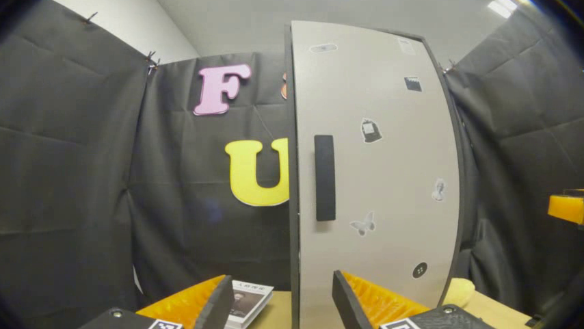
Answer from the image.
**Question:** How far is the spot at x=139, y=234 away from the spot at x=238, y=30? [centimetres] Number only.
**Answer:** 265.1

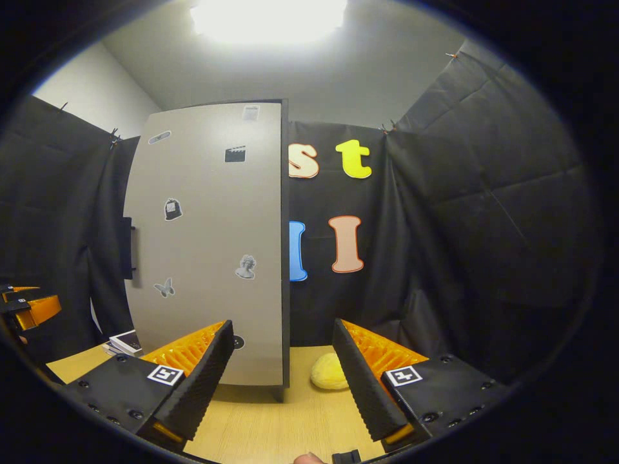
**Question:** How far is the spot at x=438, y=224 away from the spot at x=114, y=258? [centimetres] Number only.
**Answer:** 139.1

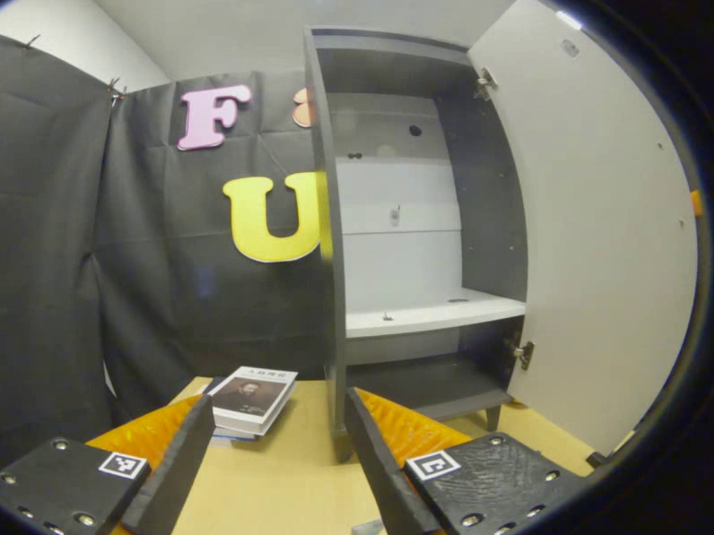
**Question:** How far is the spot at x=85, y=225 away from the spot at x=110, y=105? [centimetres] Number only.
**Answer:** 69.4

